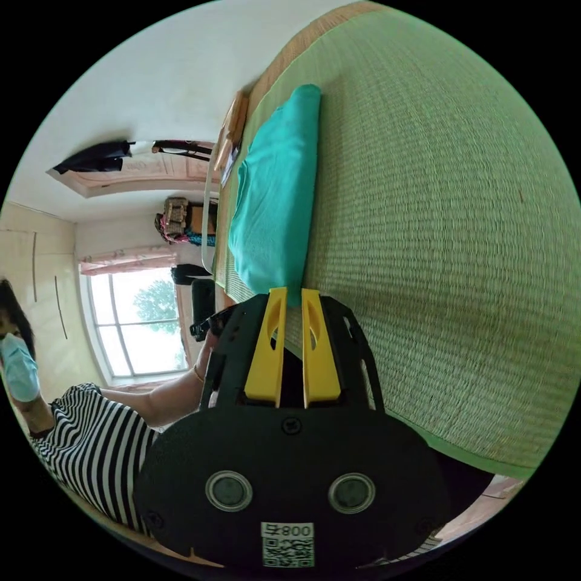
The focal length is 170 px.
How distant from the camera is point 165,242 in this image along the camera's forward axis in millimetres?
2571

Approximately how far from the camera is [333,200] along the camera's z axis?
18.0cm

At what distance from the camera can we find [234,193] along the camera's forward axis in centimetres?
62.4

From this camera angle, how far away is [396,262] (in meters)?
0.124

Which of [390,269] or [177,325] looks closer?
[390,269]

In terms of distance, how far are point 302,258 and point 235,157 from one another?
2.517 ft

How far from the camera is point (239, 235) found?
0.357m

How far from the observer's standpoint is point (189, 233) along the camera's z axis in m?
2.251

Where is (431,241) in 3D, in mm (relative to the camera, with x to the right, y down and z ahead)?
(103, -40, 96)

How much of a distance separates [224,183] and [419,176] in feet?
3.433

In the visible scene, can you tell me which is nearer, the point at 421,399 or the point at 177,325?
the point at 421,399

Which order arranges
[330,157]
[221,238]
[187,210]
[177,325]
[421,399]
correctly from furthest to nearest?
[177,325] → [187,210] → [221,238] → [330,157] → [421,399]

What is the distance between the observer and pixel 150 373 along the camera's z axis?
10.478 feet

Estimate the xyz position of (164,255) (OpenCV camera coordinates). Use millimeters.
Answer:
(-2364, -764, 2599)

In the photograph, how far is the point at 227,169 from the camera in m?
0.724

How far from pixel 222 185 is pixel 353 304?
3.601 ft

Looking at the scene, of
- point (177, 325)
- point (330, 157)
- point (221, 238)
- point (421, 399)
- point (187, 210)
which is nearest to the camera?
point (421, 399)

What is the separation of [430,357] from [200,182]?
266.7 cm

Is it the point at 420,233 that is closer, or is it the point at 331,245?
the point at 420,233

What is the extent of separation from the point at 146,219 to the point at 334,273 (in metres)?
3.675

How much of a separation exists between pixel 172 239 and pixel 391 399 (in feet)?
9.339

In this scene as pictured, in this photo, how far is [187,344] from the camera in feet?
10.608

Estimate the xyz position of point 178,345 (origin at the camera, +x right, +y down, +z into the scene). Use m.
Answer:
(-2.671, 1.174, 3.403)
